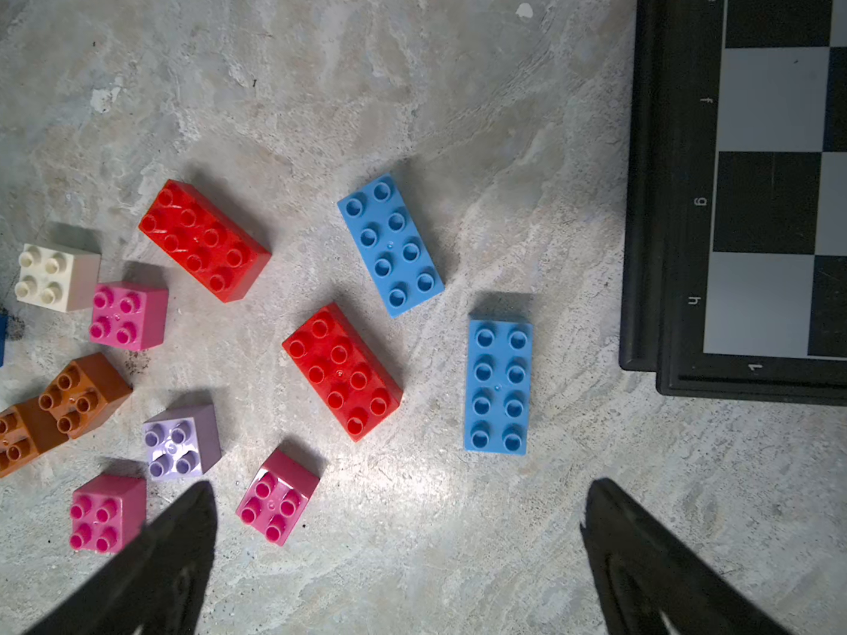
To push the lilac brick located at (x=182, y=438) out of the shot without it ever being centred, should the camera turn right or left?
right
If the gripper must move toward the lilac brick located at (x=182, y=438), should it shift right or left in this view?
left
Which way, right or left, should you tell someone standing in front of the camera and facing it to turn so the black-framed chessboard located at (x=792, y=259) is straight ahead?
left
